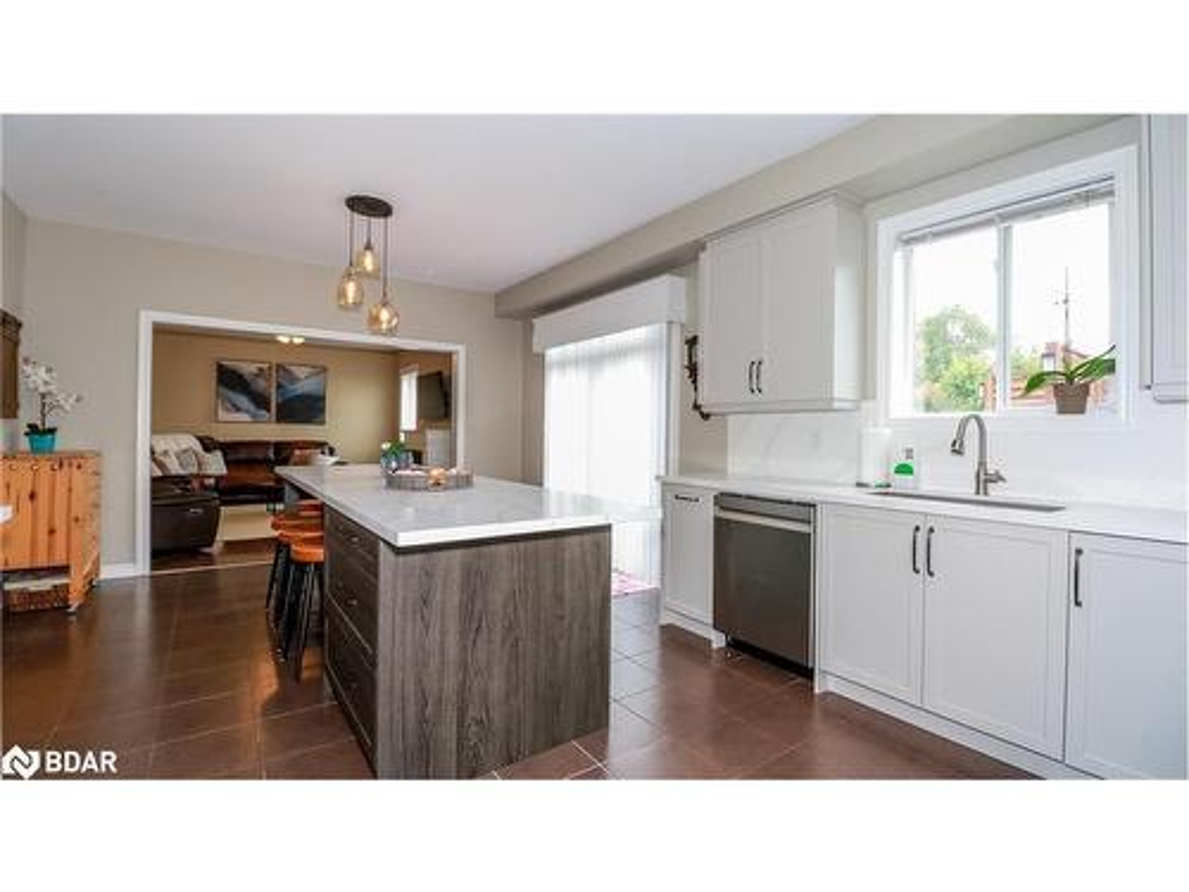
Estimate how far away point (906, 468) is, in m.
2.623
